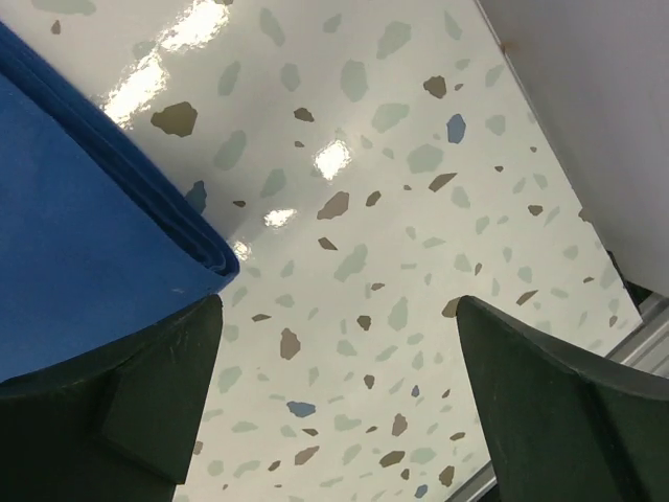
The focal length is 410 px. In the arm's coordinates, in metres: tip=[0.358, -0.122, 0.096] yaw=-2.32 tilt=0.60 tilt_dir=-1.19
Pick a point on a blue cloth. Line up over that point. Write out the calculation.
Blue cloth: pixel (106, 250)
Going straight down, the gripper lands at: (297, 240)
Error right in the picture ~ -0.092 m
Error up in the picture ~ 0.006 m, after correcting for the viewing angle (in raw pixels, the point is below the landing spot)
Picture right, in the arm's axes = (cos(yaw), sin(yaw)) = (cos(-2.32), sin(-2.32)) = (-0.681, -0.732)
Picture up, in the arm's axes = (-sin(yaw), cos(yaw)) = (0.732, -0.681)
Move = error right * picture right + error up * picture up = -0.092 * (-0.681, -0.732) + 0.006 * (0.732, -0.681) = (0.067, 0.063) m
Target = tip + move = (0.358, -0.122) + (0.067, 0.063) = (0.425, -0.059) m
Length of the move = sqrt(0.067**2 + 0.063**2) = 0.092 m
Lined up to begin with (within 0.02 m)? 0.092 >= 0.02, so no
